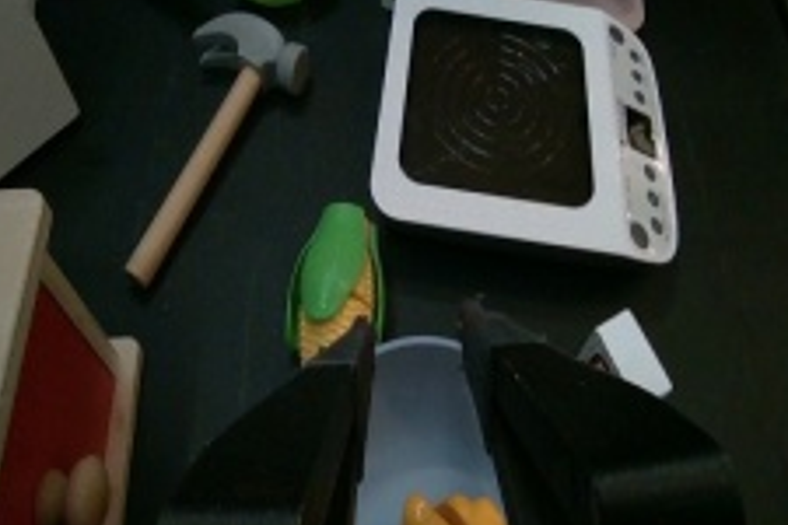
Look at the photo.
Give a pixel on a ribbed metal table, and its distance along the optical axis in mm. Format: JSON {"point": null, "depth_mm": null}
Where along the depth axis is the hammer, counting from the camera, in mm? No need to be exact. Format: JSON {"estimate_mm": 324}
